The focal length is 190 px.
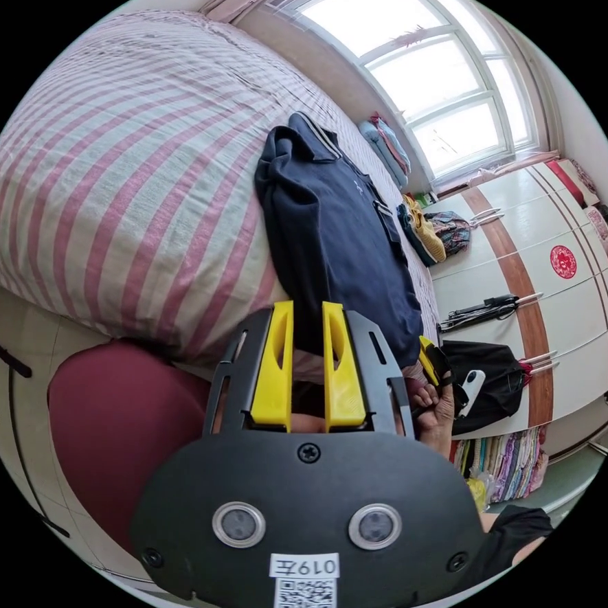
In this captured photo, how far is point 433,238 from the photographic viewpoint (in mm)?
1273

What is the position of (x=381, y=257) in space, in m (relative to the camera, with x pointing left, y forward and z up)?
(-0.270, 0.632, 0.162)

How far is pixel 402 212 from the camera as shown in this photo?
52.30 inches

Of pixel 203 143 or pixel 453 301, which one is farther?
pixel 453 301

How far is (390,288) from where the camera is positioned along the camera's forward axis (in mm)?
594

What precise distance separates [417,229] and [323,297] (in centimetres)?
132.4

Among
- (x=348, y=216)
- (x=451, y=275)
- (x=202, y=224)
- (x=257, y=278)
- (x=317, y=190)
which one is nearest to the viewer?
(x=202, y=224)

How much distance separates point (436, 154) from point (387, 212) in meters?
3.457

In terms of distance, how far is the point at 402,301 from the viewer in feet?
2.183

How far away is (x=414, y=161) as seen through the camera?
7.697ft

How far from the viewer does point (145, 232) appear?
0.158 m

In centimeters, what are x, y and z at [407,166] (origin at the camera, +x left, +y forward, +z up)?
(-135.3, 192.6, 178.0)

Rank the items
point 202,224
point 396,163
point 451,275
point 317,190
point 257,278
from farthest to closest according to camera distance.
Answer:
point 451,275 → point 396,163 → point 317,190 → point 257,278 → point 202,224

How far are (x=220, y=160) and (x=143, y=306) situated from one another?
0.250m

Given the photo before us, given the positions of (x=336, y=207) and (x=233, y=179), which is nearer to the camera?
(x=233, y=179)

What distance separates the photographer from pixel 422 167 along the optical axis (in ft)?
7.918

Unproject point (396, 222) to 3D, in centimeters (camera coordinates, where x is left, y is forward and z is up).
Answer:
(-63.4, 116.7, 55.6)

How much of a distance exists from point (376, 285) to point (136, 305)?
19.88 inches

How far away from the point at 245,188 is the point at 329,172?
1.271 ft

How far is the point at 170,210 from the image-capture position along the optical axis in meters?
0.178

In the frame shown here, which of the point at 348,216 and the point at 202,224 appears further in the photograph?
the point at 348,216

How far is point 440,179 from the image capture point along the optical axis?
2694 millimetres

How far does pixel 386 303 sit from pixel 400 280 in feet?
1.066
